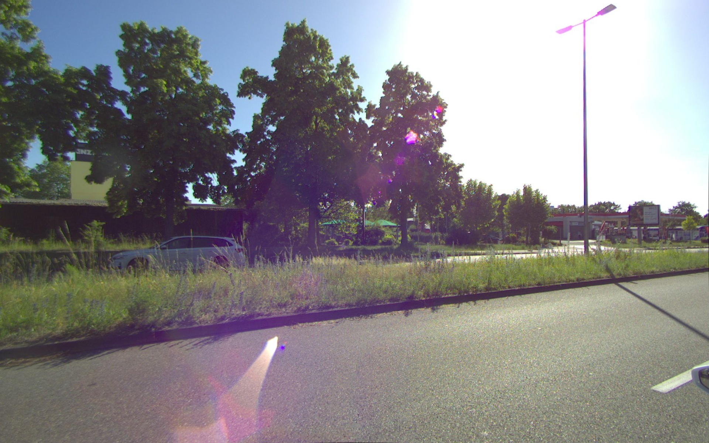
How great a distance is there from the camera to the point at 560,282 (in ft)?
30.7

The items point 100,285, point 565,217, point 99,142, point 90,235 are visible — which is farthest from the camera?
point 565,217

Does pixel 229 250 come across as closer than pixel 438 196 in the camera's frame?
Yes

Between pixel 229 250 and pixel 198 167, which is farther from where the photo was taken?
pixel 198 167

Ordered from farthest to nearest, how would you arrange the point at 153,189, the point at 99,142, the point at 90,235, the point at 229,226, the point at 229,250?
the point at 229,226, the point at 90,235, the point at 153,189, the point at 99,142, the point at 229,250

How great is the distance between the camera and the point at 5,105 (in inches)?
757

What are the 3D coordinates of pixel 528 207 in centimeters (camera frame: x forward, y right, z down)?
(5063, 2387, -225)

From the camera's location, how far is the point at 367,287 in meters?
6.84

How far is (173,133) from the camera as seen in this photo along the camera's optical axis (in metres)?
19.2

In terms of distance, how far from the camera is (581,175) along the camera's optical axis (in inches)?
606

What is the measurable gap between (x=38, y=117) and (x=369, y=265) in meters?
21.5

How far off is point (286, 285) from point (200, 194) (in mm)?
17491

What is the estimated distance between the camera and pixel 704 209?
7527 cm

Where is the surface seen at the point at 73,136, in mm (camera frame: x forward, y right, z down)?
(21568, -16825, -5006)

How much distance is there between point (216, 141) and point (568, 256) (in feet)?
58.1

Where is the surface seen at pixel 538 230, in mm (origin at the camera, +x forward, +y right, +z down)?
(51455, 25695, 922)

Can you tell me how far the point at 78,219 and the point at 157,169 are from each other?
10529 millimetres

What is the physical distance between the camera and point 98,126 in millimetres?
22034

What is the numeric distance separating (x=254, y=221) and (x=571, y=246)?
92.7 ft

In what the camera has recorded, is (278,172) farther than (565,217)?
No

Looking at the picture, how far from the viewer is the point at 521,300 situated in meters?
7.32

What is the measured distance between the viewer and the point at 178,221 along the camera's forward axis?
31.8 meters

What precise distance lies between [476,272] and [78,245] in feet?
87.1
